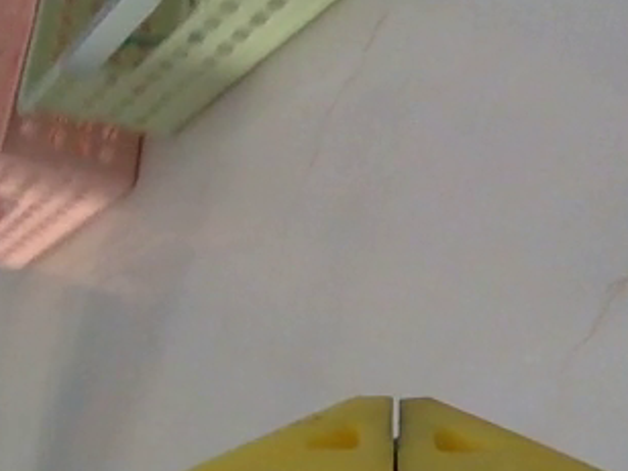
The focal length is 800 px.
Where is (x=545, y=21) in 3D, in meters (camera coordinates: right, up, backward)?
(0.073, 0.067, -0.242)

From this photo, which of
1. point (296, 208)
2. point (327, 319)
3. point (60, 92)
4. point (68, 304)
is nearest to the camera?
point (327, 319)

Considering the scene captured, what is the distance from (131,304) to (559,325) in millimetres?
293

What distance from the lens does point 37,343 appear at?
570 millimetres

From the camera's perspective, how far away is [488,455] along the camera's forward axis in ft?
0.254

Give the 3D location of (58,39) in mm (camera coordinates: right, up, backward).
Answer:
(-143, 111, -456)

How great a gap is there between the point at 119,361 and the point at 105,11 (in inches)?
7.61

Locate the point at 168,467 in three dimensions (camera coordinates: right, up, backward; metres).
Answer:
(-0.064, -0.102, -0.375)

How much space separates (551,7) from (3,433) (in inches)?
19.11

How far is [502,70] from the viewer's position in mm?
253

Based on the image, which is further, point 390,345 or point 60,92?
point 60,92

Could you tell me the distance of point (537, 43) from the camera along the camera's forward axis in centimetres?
24.3

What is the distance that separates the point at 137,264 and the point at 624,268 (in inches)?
12.47

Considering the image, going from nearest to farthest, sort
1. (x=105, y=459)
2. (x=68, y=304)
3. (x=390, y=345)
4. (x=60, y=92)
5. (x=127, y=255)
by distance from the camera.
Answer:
(x=390, y=345) → (x=60, y=92) → (x=105, y=459) → (x=127, y=255) → (x=68, y=304)

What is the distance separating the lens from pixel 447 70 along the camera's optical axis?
10.89 inches

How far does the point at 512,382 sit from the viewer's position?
222 mm

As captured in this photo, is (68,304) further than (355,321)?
Yes

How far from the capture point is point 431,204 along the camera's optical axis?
268 mm

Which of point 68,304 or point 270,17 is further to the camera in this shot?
point 68,304

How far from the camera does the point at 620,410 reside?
0.192m

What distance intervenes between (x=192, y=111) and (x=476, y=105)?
21.6cm

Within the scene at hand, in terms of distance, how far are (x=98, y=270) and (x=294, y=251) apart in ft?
0.718

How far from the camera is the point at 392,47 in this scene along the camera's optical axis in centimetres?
30.8
